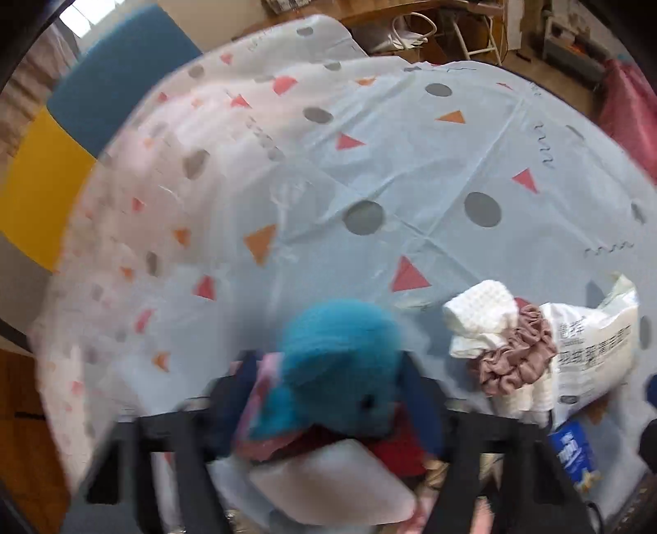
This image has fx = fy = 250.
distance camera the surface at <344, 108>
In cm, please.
22.5
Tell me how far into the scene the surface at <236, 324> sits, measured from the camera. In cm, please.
17.6
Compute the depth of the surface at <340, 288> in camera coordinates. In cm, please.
17.3
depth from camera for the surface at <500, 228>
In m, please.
0.152
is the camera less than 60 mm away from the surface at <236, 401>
No.
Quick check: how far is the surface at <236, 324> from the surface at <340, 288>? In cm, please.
8.0
